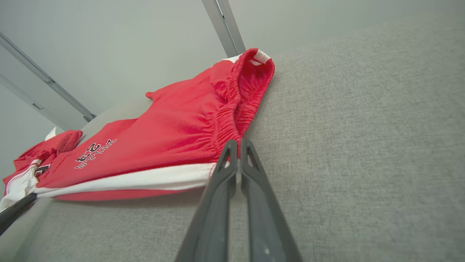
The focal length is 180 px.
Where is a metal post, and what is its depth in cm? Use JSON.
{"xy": [223, 25], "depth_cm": 56.8}
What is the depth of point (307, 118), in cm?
16.8
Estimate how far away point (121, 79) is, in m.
0.83
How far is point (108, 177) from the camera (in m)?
0.20
